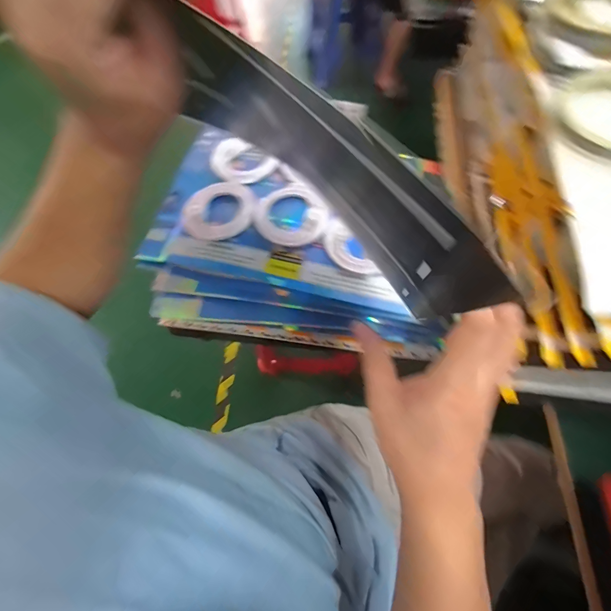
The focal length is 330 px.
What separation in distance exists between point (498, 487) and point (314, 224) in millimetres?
558

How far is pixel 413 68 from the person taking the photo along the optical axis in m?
1.518

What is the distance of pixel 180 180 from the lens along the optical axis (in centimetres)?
70.0

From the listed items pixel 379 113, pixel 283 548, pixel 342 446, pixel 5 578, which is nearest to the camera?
pixel 5 578

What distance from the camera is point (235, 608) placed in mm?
243

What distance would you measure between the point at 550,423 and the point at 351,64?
2.162 meters

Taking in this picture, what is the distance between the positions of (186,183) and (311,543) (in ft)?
2.233

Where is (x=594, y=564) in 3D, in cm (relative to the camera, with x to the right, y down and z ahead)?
(29.7, 26.6, 33.7)

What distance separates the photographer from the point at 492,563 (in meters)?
0.607

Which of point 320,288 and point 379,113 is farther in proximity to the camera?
point 379,113

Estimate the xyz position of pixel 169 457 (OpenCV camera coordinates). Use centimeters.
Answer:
(-11.8, 13.1, 28.2)

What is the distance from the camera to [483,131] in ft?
1.651

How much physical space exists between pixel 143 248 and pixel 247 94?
337mm

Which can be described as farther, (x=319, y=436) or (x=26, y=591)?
(x=319, y=436)

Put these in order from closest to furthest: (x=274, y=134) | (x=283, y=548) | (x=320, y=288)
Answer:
1. (x=283, y=548)
2. (x=320, y=288)
3. (x=274, y=134)

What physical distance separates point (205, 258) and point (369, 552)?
1.665ft

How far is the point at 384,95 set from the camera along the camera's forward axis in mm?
1653

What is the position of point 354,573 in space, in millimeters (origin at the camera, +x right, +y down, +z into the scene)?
(59, 324, 396)

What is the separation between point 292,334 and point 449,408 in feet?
1.471

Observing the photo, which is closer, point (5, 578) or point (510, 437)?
point (5, 578)

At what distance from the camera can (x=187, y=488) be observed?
0.274m

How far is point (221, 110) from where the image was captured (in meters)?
0.573

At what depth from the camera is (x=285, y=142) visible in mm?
655
